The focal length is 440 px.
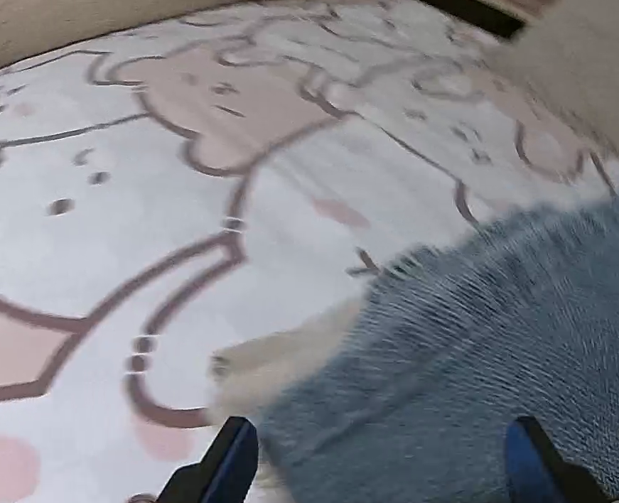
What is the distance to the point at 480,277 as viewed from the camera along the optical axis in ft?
0.498

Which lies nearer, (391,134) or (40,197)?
(40,197)

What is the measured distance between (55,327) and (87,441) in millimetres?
82

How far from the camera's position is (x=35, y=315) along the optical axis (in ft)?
0.813

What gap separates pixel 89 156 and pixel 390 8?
0.711 m

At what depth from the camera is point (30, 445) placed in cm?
18.9

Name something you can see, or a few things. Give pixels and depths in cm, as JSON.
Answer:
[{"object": "bear-print bed cover", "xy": [49, 222], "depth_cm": 30.6}]

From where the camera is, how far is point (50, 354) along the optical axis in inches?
9.07

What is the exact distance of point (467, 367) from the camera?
0.133 meters

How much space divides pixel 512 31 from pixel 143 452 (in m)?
0.988

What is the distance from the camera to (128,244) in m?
0.300

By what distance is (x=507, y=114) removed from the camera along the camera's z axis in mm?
557

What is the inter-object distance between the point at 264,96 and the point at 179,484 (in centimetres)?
45.5

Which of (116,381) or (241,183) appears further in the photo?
(241,183)

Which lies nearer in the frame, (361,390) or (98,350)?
(361,390)

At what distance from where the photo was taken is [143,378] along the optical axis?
0.230 metres

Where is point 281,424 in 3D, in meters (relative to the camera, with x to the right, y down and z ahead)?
(-0.010, 0.054, 0.131)

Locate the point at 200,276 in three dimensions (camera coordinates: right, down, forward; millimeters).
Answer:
(-73, 15, 286)
